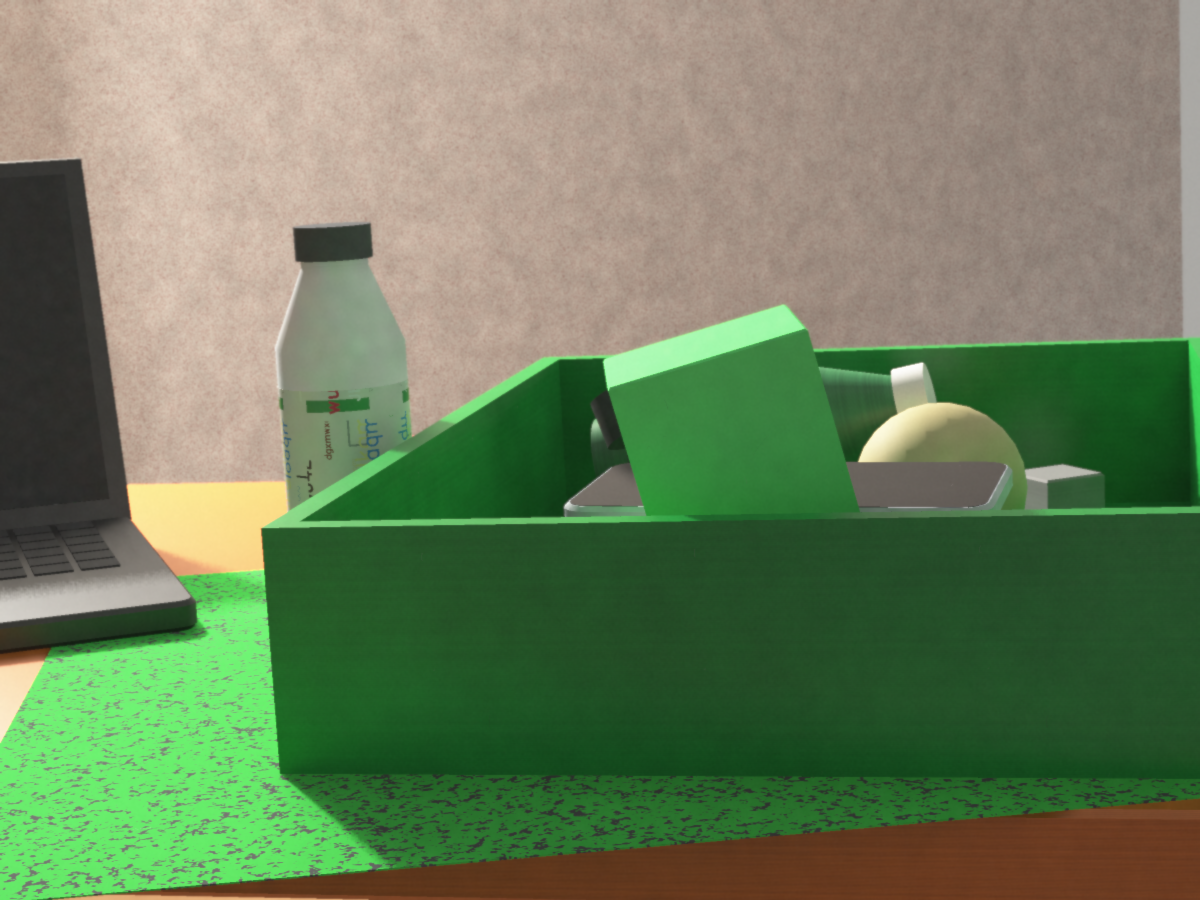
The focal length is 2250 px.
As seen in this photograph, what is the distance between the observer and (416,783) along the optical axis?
65.6 cm

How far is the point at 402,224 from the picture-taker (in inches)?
175.88

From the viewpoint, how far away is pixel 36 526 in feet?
3.397

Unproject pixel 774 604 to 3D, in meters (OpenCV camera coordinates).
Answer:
(0.049, 0.044, 0.636)

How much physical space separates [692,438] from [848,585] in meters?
0.070

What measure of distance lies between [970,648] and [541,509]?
390 millimetres

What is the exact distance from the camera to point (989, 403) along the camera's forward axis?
39.56 inches

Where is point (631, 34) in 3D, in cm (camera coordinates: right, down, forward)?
(6.7, -88.7, 479.5)

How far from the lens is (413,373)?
4.516 metres

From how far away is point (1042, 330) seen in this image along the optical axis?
573.9cm

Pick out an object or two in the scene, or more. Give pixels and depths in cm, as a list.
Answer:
- cube (731, 421): 66.8 cm

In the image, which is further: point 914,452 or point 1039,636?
point 914,452

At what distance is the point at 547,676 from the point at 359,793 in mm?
64

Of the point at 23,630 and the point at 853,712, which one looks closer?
the point at 853,712

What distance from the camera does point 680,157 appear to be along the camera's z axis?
4.914m

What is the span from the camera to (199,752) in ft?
2.294

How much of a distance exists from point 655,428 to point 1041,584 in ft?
0.406

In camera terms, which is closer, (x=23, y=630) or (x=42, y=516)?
(x=23, y=630)
